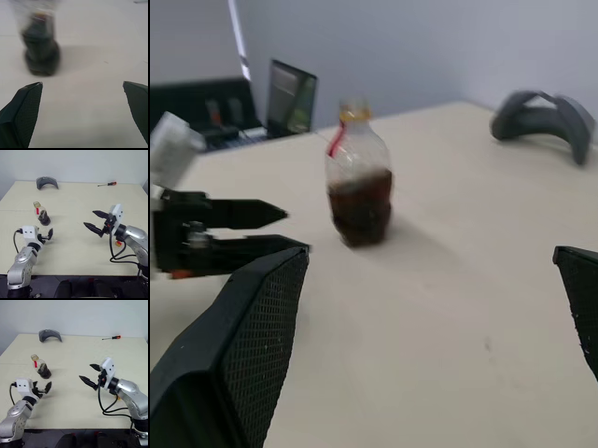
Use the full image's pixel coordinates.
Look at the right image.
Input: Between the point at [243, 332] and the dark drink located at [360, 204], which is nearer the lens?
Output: point at [243, 332]
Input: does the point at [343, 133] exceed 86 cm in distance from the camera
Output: no
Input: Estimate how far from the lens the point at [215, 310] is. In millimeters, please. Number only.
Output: 67
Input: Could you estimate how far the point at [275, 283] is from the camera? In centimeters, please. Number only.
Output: 8.0
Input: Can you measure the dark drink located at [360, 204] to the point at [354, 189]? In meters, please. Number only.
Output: 0.018
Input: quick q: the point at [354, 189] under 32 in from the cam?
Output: yes
